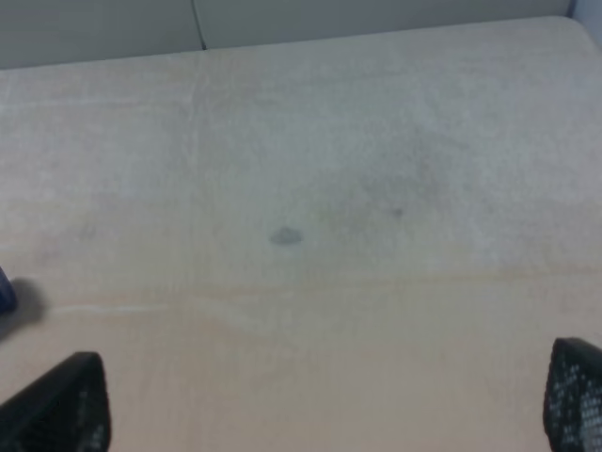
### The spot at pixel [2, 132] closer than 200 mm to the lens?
no

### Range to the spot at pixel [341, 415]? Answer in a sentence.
The spot at pixel [341, 415] appears at a camera distance of 367 mm.

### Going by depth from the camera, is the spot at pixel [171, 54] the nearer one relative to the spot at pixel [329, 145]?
no

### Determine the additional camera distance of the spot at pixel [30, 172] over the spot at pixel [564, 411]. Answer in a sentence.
The offset in depth of the spot at pixel [30, 172] relative to the spot at pixel [564, 411] is 428 mm.

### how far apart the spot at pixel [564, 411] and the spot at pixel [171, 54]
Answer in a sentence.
The distance from the spot at pixel [564, 411] to the spot at pixel [171, 54] is 628 mm.

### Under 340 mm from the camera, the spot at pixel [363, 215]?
no

